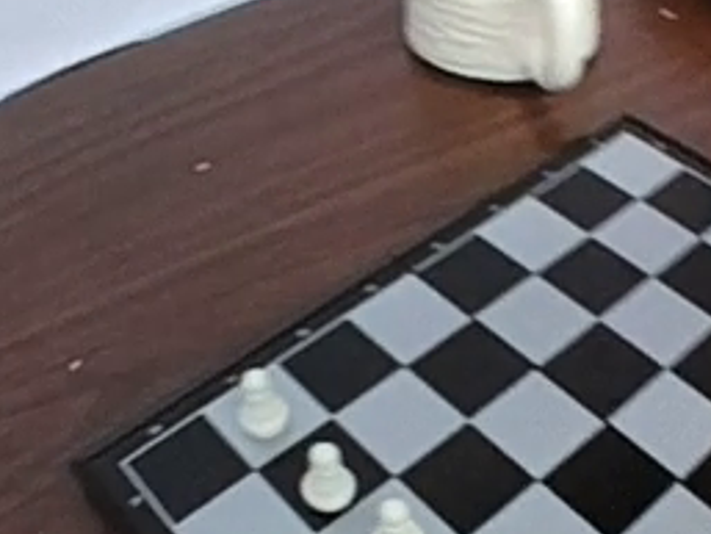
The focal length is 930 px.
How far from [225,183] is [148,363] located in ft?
0.356

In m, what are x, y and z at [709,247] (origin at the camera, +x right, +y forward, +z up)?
(0.139, 0.348, 0.009)

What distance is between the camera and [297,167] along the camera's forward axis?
430 millimetres

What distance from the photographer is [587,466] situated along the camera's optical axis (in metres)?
0.283

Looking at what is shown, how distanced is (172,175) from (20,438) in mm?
154

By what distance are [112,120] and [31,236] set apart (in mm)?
89

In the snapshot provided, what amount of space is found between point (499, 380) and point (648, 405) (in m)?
0.051

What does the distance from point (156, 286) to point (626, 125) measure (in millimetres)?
220

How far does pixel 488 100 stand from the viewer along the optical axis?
17.92 inches

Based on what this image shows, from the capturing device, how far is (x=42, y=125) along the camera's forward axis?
47.9 centimetres

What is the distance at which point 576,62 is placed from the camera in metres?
0.415

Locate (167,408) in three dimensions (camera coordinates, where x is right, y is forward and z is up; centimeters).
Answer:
(-6.5, 31.5, -4.8)

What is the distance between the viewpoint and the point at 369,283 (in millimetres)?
350

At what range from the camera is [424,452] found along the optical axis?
0.293 meters

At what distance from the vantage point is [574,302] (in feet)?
1.093

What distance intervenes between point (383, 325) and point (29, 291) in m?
0.161

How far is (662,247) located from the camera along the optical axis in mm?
350

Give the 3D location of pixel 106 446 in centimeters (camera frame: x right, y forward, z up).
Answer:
(-8.5, 30.4, -6.0)
